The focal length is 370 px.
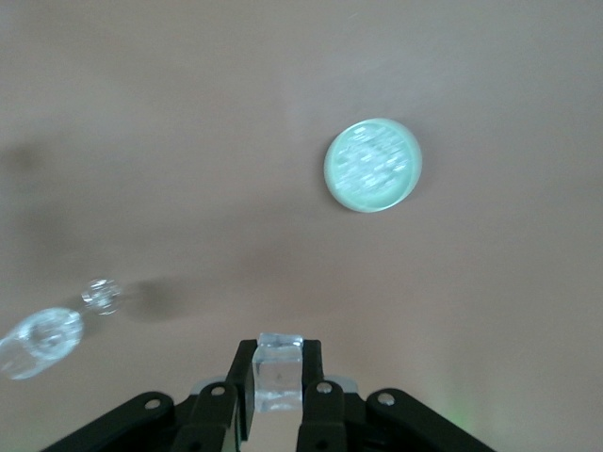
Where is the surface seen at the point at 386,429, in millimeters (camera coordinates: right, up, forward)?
(23, -56, 100)

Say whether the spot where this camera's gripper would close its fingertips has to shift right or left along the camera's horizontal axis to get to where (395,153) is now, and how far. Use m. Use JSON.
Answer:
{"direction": "right", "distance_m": 0.151}

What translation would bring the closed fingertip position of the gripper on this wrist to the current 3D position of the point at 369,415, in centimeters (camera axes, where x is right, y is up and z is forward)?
(3.0, 0.4, -5.6)

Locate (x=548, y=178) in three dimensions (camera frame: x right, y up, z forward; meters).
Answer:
(0.394, 0.079, 0.581)

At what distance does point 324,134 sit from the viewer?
58.3 centimetres

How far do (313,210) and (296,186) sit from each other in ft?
0.16

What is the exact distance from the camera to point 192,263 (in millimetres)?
646

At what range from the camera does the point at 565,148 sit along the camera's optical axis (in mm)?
569

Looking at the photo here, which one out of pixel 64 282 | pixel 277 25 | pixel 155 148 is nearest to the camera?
pixel 277 25

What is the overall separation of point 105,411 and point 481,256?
30.80 inches

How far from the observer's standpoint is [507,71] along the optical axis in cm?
54.8

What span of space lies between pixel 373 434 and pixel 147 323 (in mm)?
665

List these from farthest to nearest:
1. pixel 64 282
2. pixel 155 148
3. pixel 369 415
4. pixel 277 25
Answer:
pixel 64 282 → pixel 155 148 → pixel 277 25 → pixel 369 415

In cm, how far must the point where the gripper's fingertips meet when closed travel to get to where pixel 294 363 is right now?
2.1

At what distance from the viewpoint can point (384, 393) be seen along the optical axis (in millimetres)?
109

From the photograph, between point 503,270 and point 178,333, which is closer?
point 503,270

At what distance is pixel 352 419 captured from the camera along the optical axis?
10.8 centimetres

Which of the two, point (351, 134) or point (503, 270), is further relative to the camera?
point (503, 270)

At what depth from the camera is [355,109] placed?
573 millimetres

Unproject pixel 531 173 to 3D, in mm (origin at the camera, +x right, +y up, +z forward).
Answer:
(367, 87, 581)

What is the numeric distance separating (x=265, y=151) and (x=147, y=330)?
0.40 metres

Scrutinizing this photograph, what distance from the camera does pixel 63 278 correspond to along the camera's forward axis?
2.182 ft

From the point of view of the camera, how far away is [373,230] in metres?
0.61

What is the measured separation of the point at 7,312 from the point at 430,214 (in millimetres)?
799

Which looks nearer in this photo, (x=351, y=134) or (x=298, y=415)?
(x=351, y=134)

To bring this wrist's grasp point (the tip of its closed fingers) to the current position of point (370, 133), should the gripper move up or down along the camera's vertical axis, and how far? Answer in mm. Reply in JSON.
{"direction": "up", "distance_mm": 203}

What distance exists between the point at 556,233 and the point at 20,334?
847 mm
